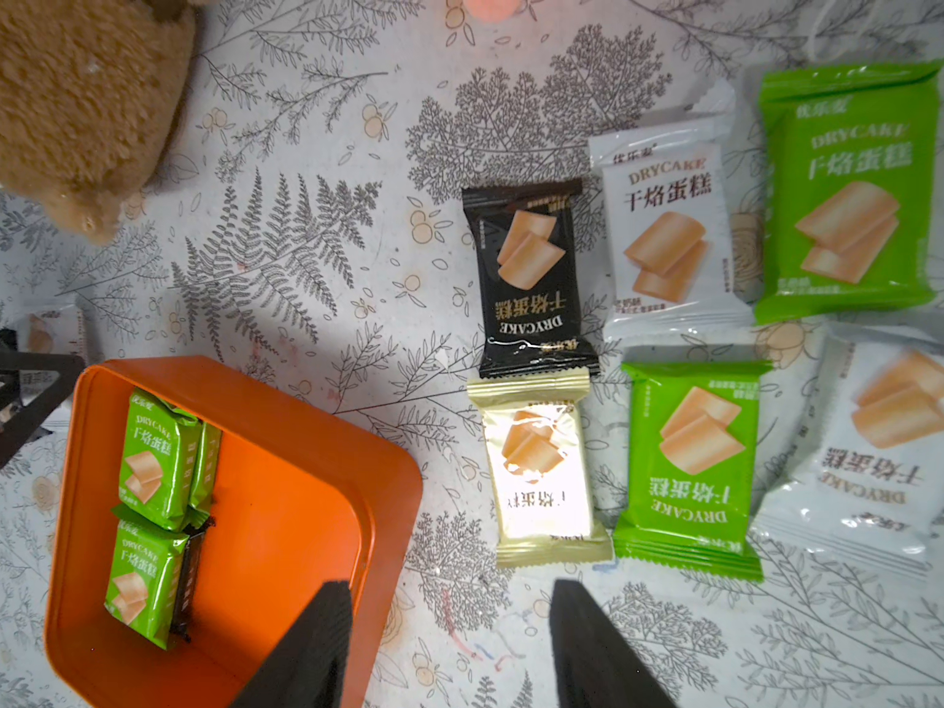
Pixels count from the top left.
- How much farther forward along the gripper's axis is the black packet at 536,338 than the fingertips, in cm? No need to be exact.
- approximately 11 cm
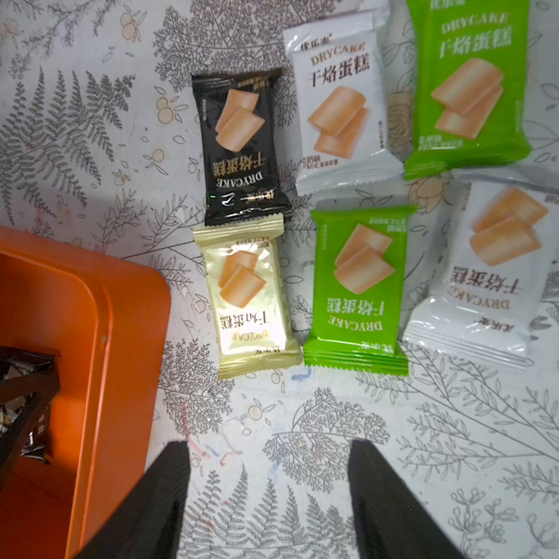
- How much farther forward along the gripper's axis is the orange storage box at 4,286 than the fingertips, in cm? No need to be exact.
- approximately 15 cm
